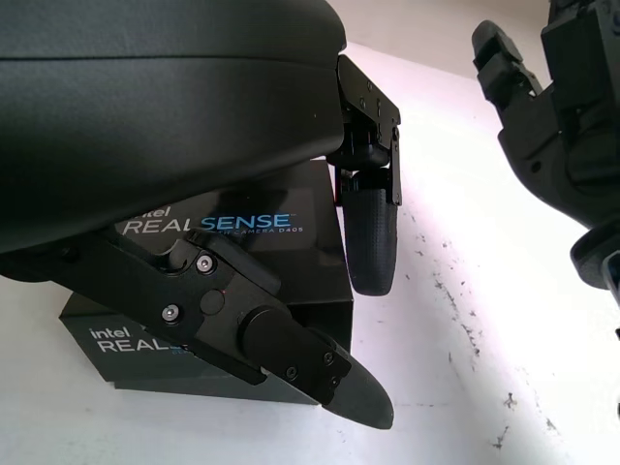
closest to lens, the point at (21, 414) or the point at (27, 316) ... The point at (21, 414)
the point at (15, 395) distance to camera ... 15 centimetres
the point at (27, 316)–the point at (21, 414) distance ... 4 centimetres
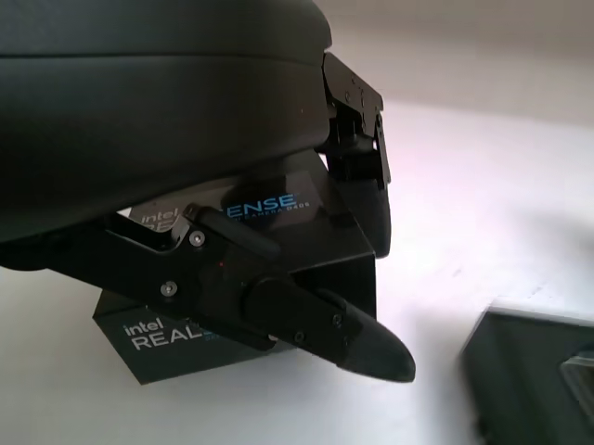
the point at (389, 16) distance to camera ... 37 centimetres
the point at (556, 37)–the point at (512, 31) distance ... 5 centimetres
